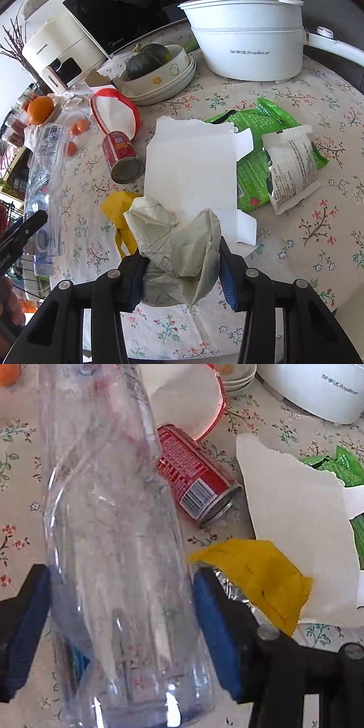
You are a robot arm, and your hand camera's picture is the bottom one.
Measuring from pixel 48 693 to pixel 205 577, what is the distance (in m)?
0.144

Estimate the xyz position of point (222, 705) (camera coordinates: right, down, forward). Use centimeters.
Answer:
(3.4, 11.6, 20.6)

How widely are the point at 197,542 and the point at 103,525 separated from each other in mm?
152

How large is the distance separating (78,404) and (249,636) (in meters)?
0.129

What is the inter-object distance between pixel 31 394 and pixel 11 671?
0.336m

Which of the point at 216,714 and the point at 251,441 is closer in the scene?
the point at 216,714

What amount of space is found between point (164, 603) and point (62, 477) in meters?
0.067

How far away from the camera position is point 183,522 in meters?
0.271

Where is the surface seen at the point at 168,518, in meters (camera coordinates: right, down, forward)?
(-0.006, -0.012, 0.134)

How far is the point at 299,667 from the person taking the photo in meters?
0.074

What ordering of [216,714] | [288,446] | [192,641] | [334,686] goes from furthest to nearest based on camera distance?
[288,446] > [216,714] > [192,641] > [334,686]

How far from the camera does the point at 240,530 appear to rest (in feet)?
0.923

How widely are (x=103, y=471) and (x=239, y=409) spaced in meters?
0.281

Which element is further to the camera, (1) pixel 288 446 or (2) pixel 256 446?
(1) pixel 288 446

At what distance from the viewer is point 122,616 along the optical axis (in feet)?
0.358

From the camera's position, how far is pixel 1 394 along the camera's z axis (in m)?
0.287

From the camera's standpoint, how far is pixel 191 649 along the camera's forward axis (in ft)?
0.371

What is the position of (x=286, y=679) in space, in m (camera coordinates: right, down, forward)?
(0.027, 0.033, 0.070)

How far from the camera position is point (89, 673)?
9.9 centimetres

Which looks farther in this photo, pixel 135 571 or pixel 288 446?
pixel 288 446

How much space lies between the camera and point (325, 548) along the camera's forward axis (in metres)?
0.272

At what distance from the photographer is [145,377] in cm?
25.6

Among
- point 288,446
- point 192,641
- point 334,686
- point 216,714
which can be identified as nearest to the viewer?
point 334,686
